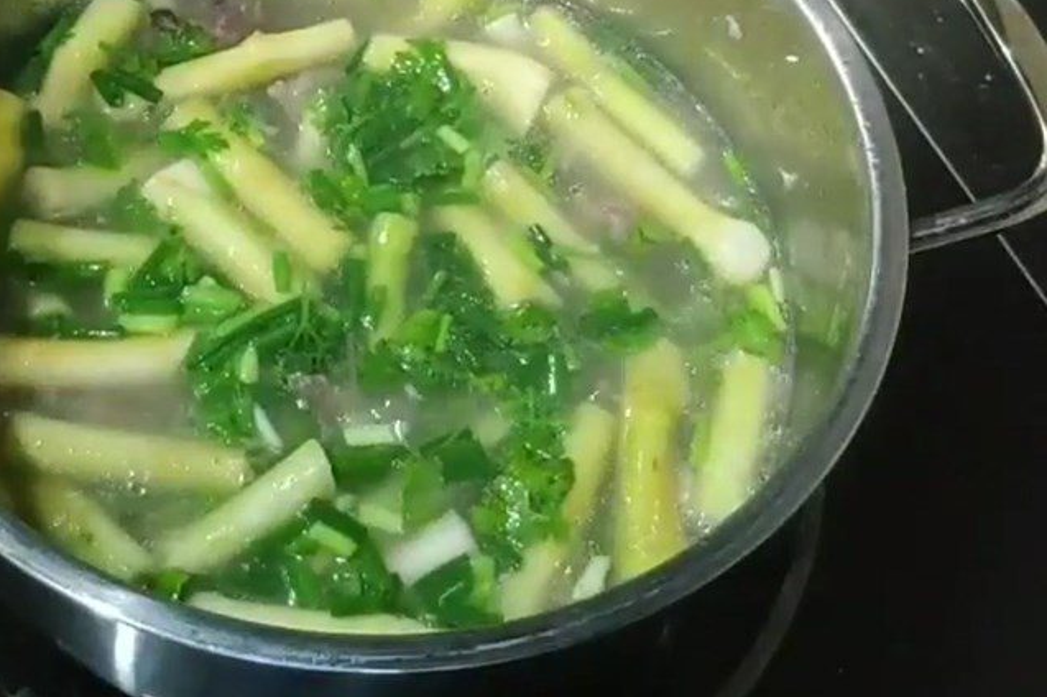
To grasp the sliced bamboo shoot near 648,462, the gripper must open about 0.5 inches.
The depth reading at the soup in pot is 26.2 inches.
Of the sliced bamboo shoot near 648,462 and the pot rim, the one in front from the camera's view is the pot rim.
